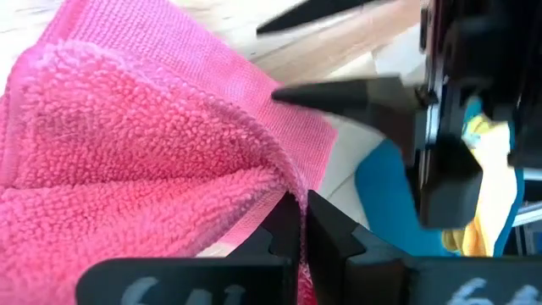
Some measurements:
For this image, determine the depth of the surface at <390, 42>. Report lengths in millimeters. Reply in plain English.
282 mm from the camera.
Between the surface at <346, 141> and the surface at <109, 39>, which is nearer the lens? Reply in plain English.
Going with the surface at <109, 39>.
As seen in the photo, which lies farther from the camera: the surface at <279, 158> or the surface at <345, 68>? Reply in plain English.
The surface at <345, 68> lies farther out.
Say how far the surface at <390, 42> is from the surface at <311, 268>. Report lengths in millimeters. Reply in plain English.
It comes to 270 mm.
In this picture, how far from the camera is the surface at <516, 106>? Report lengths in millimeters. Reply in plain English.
Roughly 104 mm from the viewpoint.
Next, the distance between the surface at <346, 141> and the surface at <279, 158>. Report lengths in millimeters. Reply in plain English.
It's about 148 mm.
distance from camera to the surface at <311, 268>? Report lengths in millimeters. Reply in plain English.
The surface at <311, 268> sits about 88 mm away.
